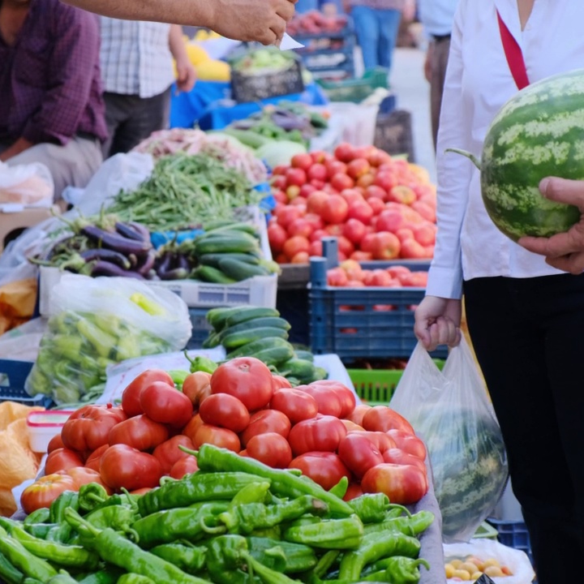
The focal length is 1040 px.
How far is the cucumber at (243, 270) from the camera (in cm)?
460.9
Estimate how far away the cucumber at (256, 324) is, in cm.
407.4
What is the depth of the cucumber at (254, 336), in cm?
397.3
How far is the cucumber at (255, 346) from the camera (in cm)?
384.2
